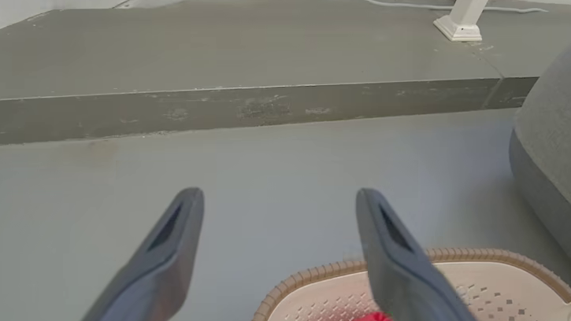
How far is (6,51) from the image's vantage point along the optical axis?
0.53 metres

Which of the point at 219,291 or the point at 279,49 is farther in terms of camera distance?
the point at 279,49

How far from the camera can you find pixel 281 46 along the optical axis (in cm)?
64.4

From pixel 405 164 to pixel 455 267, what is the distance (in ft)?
0.84

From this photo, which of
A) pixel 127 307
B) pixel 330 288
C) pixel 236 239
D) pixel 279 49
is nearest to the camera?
pixel 127 307

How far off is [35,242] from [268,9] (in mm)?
553

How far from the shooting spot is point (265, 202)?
1.652ft

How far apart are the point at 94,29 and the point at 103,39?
35 millimetres

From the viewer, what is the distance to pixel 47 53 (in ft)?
1.78

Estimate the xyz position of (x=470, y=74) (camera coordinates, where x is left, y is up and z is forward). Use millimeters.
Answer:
(-315, 147, 673)

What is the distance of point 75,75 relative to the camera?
51.5cm

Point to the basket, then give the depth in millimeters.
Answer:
[511, 302], 351 millimeters

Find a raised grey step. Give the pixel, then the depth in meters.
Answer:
[157, 106], 0.530 meters

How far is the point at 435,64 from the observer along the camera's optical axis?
2.212 ft

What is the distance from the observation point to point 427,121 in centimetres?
67.7

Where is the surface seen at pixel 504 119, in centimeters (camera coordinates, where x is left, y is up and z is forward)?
(-39.7, 7.5, 71.6)

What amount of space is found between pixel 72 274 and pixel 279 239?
0.776ft

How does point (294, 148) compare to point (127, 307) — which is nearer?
point (127, 307)

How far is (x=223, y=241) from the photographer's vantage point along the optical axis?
0.46 meters
